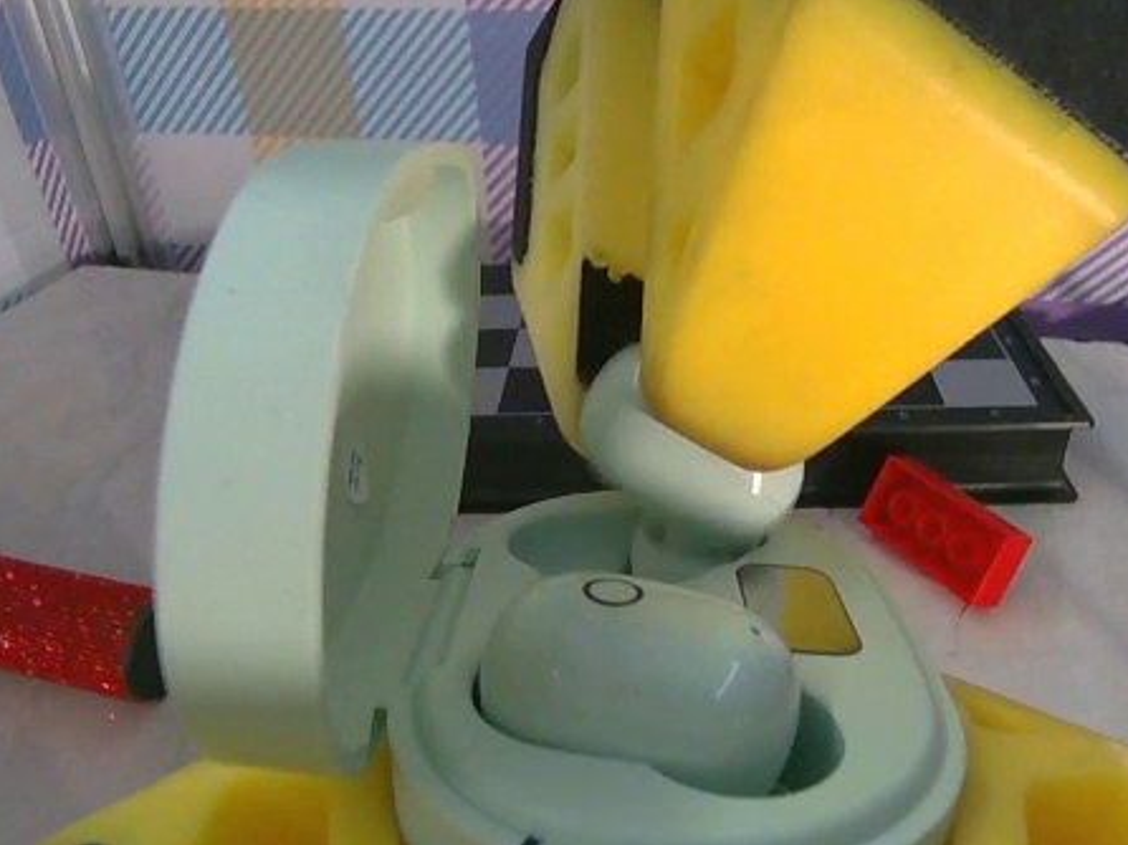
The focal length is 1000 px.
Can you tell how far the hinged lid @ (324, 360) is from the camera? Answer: roughly 5.0 cm
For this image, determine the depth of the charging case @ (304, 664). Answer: roughly 5.2 cm
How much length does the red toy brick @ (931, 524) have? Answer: roughly 6.7 cm
